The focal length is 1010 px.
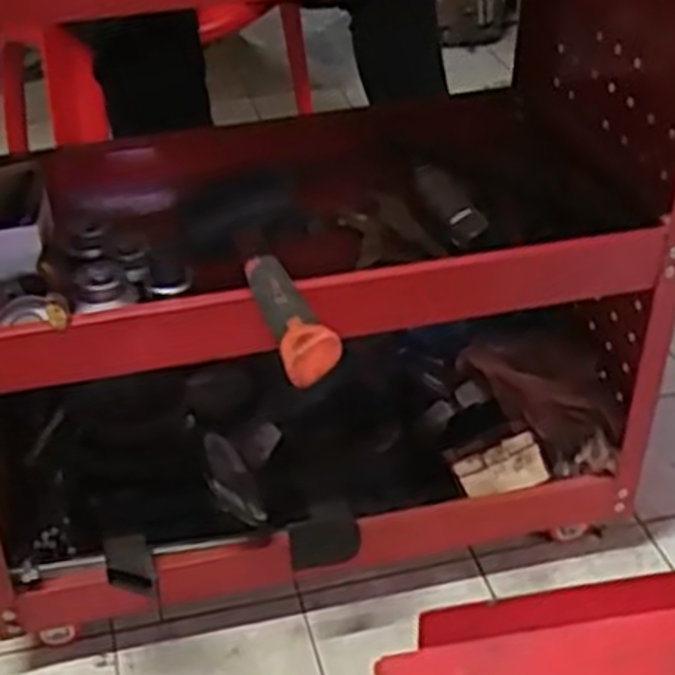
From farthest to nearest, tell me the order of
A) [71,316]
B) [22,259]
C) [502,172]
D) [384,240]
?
[502,172] > [384,240] > [22,259] > [71,316]

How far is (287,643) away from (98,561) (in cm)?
21.9

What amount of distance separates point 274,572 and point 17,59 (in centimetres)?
137.5

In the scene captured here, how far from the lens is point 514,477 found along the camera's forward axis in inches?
40.98

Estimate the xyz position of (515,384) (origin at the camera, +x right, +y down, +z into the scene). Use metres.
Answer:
(0.187, 0.049, 1.068)

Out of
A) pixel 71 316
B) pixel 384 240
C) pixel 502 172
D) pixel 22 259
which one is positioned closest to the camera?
pixel 71 316

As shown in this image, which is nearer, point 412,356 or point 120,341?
point 120,341

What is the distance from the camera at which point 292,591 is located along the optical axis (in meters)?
1.07

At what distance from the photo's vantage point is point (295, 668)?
39.41 inches

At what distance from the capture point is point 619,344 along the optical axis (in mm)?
1062

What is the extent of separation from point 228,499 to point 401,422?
0.26 meters

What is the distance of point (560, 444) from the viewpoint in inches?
41.60

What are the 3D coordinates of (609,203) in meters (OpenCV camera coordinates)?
(0.268, -0.132, 1.004)

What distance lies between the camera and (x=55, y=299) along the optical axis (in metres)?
0.79

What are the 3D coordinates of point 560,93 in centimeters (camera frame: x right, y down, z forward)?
(24.2, -26.5, 110.1)

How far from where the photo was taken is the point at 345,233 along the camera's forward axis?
0.98m

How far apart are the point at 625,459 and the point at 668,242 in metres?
0.25

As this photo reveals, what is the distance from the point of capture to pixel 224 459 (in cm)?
106.9

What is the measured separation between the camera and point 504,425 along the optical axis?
1060 millimetres

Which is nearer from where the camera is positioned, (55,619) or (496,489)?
(55,619)

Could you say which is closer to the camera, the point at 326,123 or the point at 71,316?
the point at 71,316

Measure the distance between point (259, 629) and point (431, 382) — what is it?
13.42 inches

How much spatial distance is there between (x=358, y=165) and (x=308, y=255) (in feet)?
0.56
